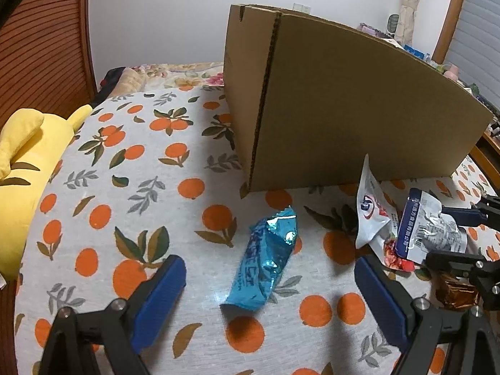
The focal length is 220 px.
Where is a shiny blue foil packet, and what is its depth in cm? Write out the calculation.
Pixel: (272, 238)
Opposite edges: (245, 251), (285, 265)
Apparent size = sqrt((285 - 245)^2 + (265 - 251)^2) = 42 px
Actual size ≈ 2.2 cm
Distance = focal length * actual size / apparent size = 220 * 2.2 / 42 = 11.5 cm
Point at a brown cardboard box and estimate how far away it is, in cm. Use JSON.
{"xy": [318, 94], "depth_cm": 11.0}
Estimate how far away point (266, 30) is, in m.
0.086
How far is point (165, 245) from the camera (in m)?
0.125
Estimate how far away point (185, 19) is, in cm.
127.4
